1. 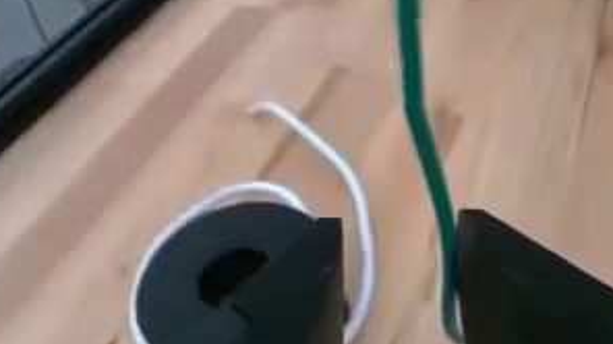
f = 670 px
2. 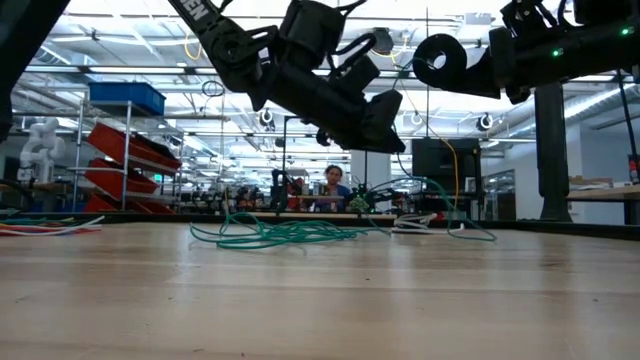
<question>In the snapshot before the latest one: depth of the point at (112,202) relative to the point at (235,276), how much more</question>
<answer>3.0in</answer>
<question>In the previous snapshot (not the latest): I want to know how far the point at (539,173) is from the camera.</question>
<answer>11.0in</answer>
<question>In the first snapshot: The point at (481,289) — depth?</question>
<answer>3.5in</answer>
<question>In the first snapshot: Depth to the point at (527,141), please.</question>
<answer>11.6in</answer>
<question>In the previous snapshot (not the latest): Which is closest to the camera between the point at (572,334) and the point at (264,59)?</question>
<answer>the point at (572,334)</answer>
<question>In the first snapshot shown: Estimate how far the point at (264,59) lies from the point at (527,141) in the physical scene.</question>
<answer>6.0in</answer>
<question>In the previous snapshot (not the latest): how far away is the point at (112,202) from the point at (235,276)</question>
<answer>4.0in</answer>
